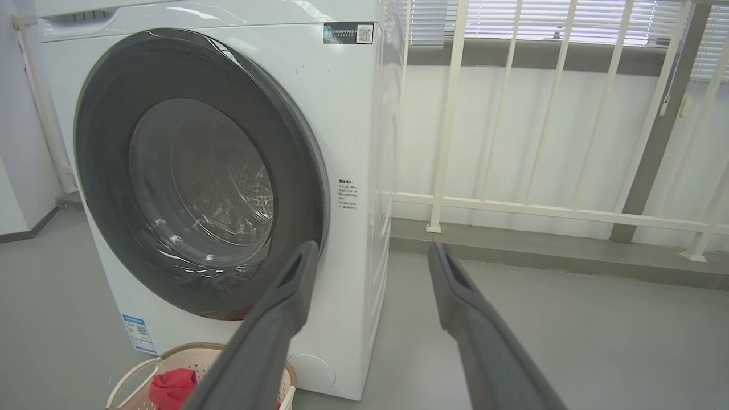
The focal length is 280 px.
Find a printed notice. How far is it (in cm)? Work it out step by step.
Position in the image: (348, 188)
Opposite edges: (346, 209), (348, 179)
Size in the image = √((348 - 346)² + (209 - 179)²) = 30 px
Real size ≈ 4.7 cm
Depth = focal length × real size / size in the image = 280 × 4.7 / 30 = 43.9 cm
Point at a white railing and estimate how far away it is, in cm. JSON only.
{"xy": [406, 197], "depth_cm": 138.1}
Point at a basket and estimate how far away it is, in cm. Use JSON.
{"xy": [193, 355], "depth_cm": 58.3}
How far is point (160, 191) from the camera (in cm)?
56.1
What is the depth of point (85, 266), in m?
1.141
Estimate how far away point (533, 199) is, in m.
1.304
